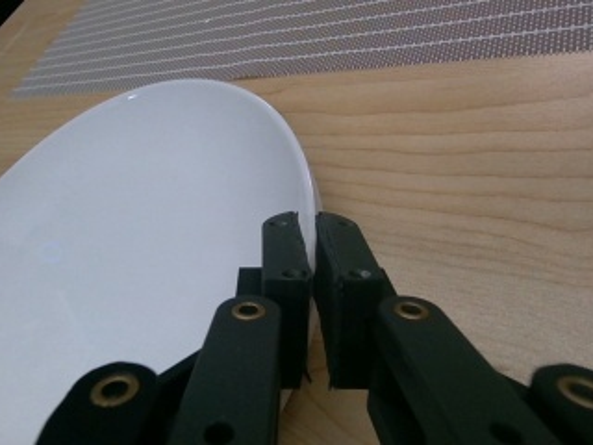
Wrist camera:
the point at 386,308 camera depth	0.071 m
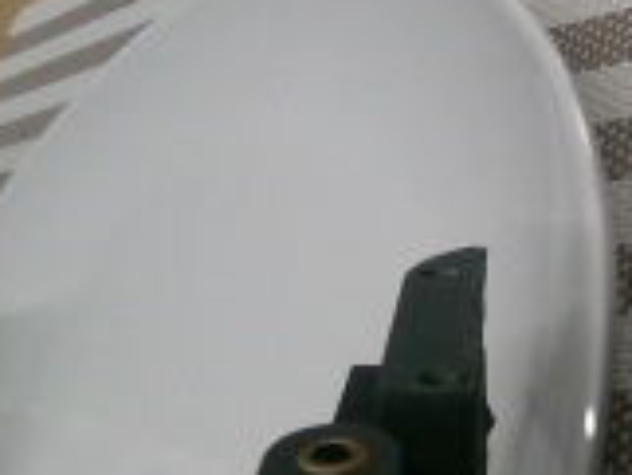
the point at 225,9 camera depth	0.210 m
